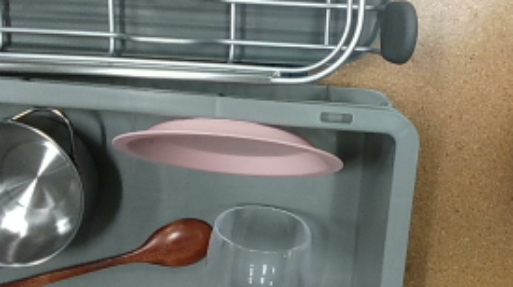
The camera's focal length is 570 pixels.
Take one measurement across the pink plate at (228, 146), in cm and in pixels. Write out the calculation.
Actual size ≈ 14.4 cm
Opposite edges: (123, 134), (338, 158)
Apparent size = sqrt((338 - 123)^2 + (158 - 134)^2) = 216 px
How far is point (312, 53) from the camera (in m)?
0.453
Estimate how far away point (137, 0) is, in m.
0.442
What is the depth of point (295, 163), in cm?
46.2
